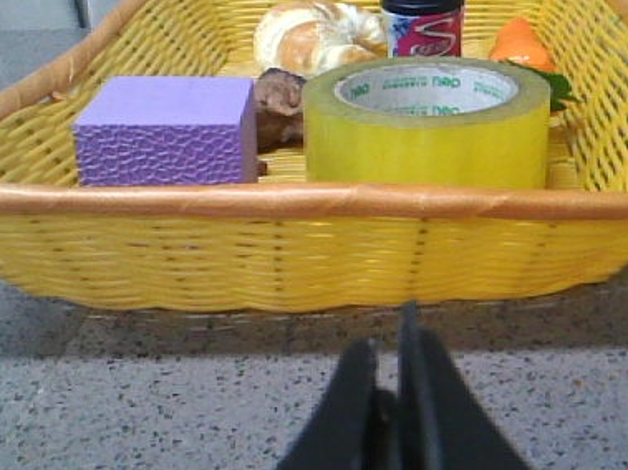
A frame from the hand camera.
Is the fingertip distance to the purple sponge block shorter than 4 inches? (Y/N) N
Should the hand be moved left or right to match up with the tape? right
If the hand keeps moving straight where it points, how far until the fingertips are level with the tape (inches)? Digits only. 8.3
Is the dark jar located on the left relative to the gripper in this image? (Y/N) N
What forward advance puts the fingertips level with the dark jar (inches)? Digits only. 14.0
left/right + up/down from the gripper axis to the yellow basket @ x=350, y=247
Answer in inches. left by 0.5; down by 1.7
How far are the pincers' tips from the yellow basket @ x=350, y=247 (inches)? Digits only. 5.8
